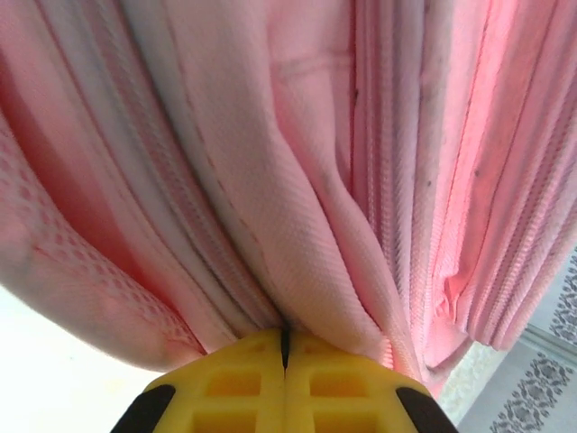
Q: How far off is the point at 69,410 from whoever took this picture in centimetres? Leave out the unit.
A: 15.2
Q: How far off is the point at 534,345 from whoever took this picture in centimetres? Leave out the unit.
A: 83.5
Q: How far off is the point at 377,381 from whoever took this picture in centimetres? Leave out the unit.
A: 6.6
